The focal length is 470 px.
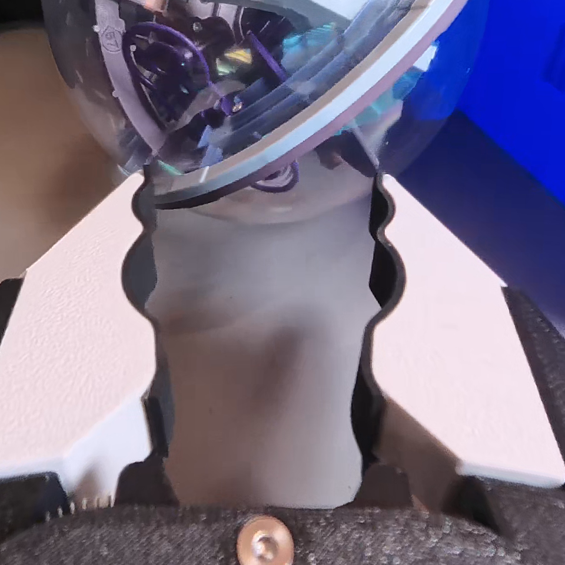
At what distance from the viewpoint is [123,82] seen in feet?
0.392

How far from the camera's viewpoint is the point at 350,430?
171 millimetres

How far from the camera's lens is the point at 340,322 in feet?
0.627

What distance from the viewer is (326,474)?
0.166 meters

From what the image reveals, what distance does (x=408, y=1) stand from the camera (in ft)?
0.328

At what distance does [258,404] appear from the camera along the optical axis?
18.0 centimetres

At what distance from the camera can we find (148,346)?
0.079 m

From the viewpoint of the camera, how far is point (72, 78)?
0.429 ft
